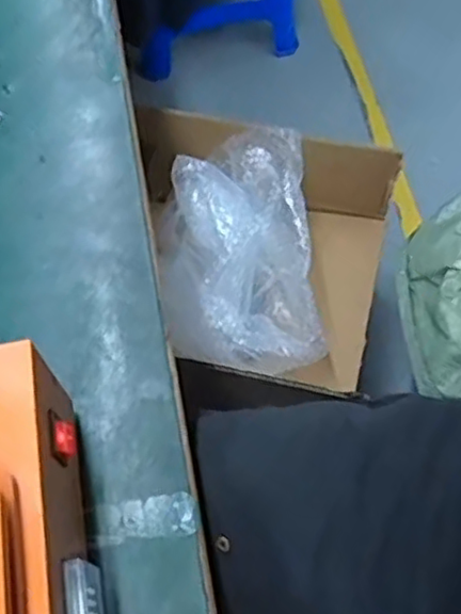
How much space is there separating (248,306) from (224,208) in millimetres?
138

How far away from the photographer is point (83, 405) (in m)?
0.476

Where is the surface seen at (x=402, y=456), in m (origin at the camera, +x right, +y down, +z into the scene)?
(0.117, 0.101, 0.481)

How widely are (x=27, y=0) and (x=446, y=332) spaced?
0.553 m

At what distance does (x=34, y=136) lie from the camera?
57.9 cm

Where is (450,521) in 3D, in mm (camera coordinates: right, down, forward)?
(141, 137, 454)

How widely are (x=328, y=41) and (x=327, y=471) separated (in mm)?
1304

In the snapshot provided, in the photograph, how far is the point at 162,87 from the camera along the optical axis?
5.198 feet

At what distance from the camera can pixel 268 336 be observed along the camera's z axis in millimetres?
933

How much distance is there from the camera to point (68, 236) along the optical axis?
53.9cm

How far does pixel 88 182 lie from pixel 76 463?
8.95 inches

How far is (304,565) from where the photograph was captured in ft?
1.524

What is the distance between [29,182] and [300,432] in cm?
28.6

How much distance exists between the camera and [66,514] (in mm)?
433

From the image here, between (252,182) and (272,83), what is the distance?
704 millimetres

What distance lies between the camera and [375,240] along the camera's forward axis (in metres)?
1.120

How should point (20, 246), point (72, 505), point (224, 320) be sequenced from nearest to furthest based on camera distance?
point (72, 505), point (20, 246), point (224, 320)

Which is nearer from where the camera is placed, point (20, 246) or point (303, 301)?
point (20, 246)

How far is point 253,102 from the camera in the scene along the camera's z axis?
164.0cm

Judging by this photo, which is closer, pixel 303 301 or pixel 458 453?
pixel 458 453

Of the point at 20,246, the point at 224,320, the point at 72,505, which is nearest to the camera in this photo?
the point at 72,505

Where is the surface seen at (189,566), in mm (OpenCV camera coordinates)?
(-25, 158, 437)
